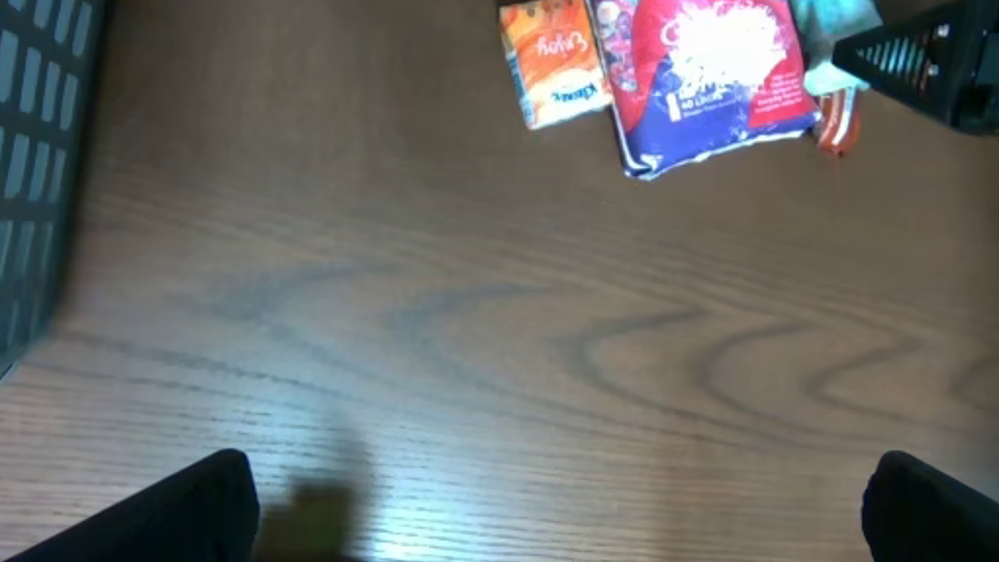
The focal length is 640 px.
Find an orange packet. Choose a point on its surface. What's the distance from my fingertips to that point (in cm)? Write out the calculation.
Where the fingertips would meet: pixel (553, 487), depth ≈ 9.5 cm
Orange packet: pixel (547, 32), depth ≈ 38.5 cm
Ahead = object depth − fingertip depth = 38.5 − 9.5 = 29.0 cm
Right of the fingertips ≈ -0.6 cm
Down from the fingertips ≈ -17.3 cm
Total distance = √(ahead² + right² + down²) = √(29.0² + (-0.6)² + (-17.3)²) = 33.8 cm
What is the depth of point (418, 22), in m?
0.398
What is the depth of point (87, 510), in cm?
35.4
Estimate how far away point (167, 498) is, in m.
0.076
